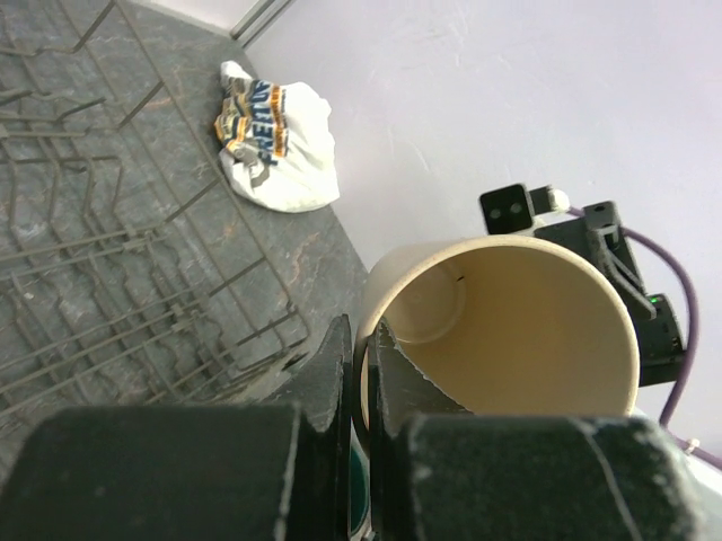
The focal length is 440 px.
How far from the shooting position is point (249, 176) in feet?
1.770

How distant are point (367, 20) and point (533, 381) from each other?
0.710 meters

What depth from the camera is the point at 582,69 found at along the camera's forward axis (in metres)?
0.617

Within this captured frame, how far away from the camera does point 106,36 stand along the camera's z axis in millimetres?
498

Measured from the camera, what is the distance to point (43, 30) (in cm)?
42.9

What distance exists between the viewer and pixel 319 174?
2.054 feet

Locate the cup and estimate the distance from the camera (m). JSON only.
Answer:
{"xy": [508, 327], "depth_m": 0.194}

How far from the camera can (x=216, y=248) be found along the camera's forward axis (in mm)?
488

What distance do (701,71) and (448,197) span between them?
367 millimetres

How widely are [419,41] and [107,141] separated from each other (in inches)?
19.16

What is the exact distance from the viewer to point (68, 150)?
393mm

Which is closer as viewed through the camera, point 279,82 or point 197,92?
point 197,92

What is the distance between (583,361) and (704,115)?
611 millimetres

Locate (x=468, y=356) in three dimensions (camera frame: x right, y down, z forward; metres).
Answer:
(0.048, 0.040, 0.209)

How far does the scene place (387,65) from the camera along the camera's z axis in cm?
71.8

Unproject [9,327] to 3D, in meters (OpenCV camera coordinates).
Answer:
(-0.242, 0.037, 0.296)

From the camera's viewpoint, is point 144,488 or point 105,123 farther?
point 105,123

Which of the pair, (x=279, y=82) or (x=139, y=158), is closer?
(x=139, y=158)
